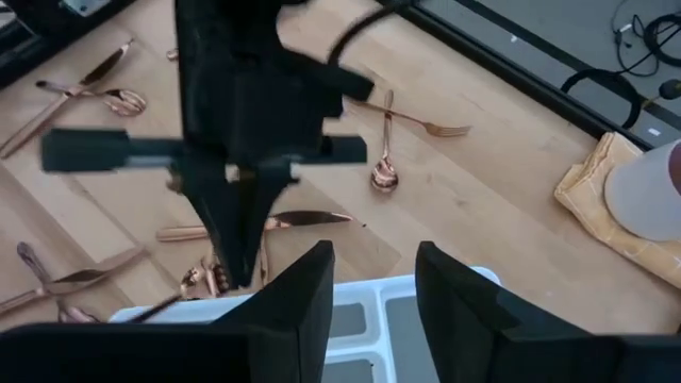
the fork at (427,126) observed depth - 45.9 cm.
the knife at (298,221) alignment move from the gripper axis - 6.2 cm to the left, 12.1 cm down.
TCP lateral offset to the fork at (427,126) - 10.3 cm to the right.
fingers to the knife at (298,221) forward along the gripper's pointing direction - 28.0 cm.
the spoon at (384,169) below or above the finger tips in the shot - Above.
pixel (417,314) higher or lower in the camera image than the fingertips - Lower.
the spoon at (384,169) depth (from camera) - 43.4 cm.
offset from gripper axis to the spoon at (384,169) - 4.3 cm to the right, 6.9 cm down.
